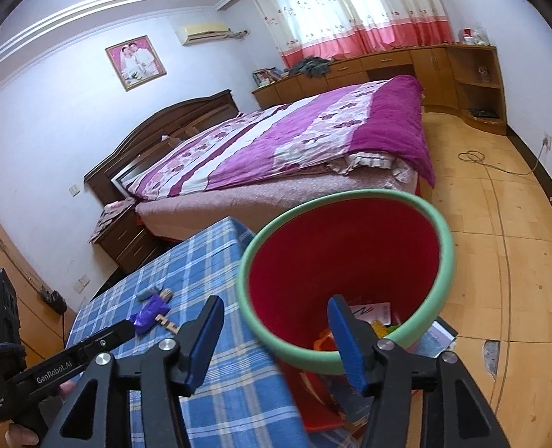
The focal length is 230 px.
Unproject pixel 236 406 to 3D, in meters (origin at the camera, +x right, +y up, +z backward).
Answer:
(-0.039, -0.175, -0.171)

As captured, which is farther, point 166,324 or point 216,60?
point 216,60

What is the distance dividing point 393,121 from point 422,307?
66.9 centimetres

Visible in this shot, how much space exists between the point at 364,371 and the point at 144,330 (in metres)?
0.360

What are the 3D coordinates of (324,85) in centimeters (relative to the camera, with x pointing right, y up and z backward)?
(61.1, 178.0, -254.0)

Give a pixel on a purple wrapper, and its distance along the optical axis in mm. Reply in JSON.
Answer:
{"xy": [149, 315], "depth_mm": 310}

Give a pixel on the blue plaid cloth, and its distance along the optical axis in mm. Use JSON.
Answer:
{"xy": [206, 266], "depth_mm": 386}

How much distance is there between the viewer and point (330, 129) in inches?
33.33

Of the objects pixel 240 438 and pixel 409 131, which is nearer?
pixel 240 438

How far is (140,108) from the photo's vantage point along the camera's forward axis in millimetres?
1898

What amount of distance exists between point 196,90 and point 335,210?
2837 millimetres

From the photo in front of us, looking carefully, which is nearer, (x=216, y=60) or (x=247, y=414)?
(x=247, y=414)

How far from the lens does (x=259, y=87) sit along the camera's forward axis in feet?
10.265

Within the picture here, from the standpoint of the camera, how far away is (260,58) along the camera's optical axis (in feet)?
9.854

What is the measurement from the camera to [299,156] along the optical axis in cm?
71.7

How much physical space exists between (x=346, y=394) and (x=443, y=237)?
0.312 meters

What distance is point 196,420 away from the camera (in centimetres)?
16.5

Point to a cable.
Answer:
(501, 168)

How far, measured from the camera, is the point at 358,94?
4.024 feet

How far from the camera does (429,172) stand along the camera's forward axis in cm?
50.3
